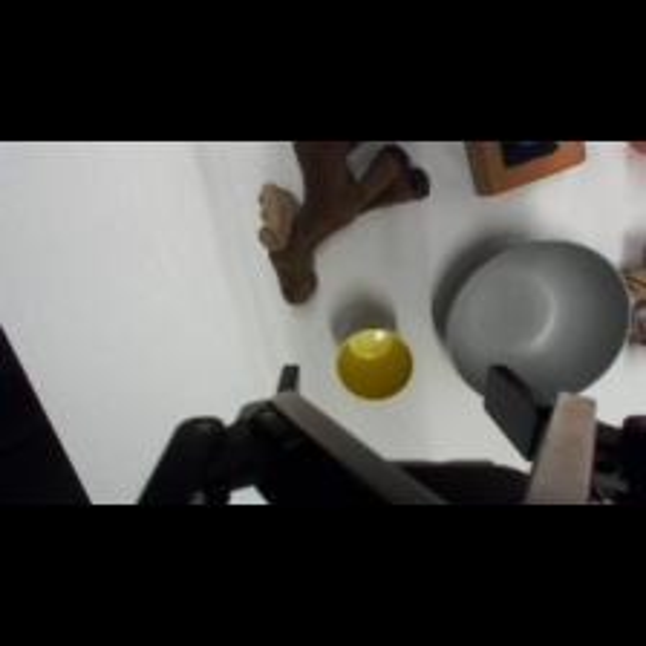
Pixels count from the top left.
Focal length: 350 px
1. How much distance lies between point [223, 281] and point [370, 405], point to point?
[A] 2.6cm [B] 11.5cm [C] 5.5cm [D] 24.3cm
[D] 24.3cm
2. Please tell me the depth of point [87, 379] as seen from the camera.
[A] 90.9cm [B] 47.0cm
[B] 47.0cm
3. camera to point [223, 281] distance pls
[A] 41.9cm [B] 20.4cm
[A] 41.9cm
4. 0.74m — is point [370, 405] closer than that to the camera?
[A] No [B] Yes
[B] Yes
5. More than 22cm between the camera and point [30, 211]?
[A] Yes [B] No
[A] Yes
